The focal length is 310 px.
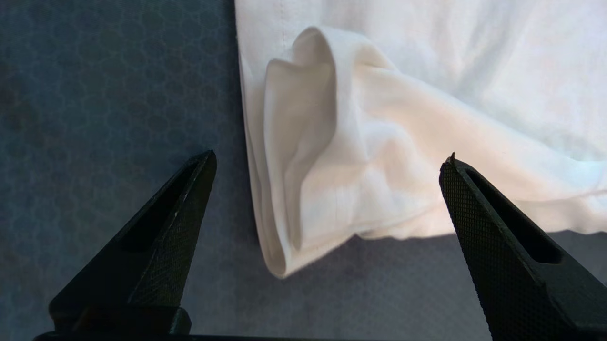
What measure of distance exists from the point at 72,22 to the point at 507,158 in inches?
8.17

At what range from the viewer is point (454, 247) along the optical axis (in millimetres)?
213

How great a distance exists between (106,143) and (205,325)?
0.087 m

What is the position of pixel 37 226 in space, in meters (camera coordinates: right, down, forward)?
(-0.090, 0.019, 0.104)

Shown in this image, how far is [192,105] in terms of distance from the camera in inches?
4.55

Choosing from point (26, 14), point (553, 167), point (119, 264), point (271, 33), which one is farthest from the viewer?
point (553, 167)

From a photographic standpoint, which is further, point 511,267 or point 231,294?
point 231,294

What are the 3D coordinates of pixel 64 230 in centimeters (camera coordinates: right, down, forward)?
(-8.3, 2.1, 10.7)

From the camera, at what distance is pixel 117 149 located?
4.23 inches

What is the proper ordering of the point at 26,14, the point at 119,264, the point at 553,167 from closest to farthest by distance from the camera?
the point at 119,264 < the point at 26,14 < the point at 553,167

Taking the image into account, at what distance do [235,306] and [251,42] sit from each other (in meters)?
0.114

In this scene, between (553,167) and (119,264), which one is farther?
(553,167)

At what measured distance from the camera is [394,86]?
14.4 cm

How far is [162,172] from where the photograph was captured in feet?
0.378

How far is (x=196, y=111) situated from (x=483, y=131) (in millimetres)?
145

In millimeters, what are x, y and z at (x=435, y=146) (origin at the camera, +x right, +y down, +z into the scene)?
(69, -13, 162)

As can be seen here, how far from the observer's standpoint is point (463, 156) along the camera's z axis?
16.7 cm

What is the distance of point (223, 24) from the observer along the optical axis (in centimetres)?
11.4

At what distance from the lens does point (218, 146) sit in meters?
0.123

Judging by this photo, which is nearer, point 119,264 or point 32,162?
point 119,264

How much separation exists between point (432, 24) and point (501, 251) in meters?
0.125

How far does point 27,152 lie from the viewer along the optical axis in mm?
99

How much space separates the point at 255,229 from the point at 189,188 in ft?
0.169
